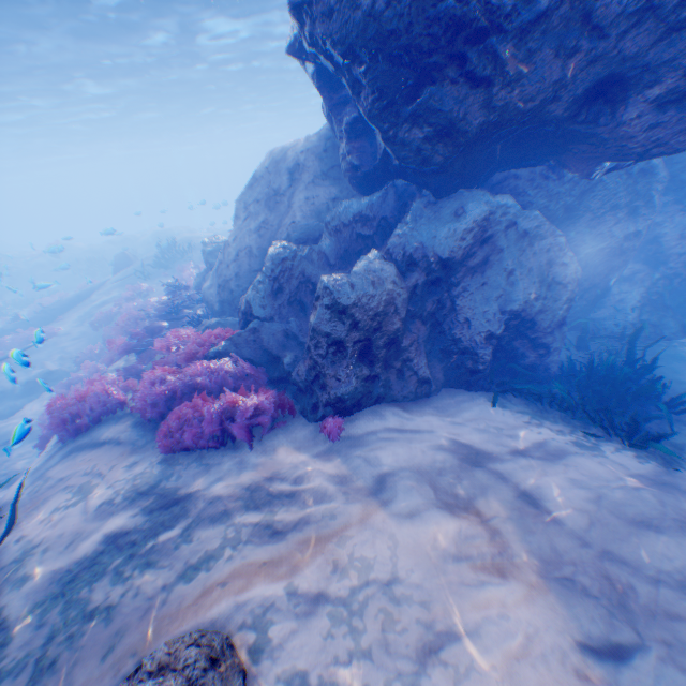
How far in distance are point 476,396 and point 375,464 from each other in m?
3.24

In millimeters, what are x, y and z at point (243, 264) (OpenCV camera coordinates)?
(-2730, -2169, 9445)

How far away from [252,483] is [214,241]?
10.9m

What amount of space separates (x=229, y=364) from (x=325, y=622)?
462 centimetres

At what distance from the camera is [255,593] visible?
313cm

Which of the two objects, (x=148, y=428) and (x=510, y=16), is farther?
(x=148, y=428)

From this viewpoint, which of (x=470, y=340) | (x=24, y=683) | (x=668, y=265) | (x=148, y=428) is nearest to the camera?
(x=24, y=683)

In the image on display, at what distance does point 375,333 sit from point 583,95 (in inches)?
175

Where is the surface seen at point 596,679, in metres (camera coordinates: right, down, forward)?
(1.83, 2.43, 2.48)

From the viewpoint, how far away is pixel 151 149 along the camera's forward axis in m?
55.4

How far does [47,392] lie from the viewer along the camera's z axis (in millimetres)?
13867

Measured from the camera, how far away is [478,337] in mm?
6684

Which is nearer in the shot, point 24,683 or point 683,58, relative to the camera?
point 24,683

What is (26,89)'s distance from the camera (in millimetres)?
21328

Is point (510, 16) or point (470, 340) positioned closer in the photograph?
point (510, 16)

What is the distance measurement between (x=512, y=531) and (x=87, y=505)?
5.42m

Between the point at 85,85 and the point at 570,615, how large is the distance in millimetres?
32932

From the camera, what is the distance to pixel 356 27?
15.5 ft

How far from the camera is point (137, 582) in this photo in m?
3.49

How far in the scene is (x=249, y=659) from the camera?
8.82 ft

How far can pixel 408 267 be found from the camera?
6.57m

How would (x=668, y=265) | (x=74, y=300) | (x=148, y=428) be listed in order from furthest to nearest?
(x=74, y=300) > (x=668, y=265) > (x=148, y=428)

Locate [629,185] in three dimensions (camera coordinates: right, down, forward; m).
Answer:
(6.59, -3.61, 7.88)
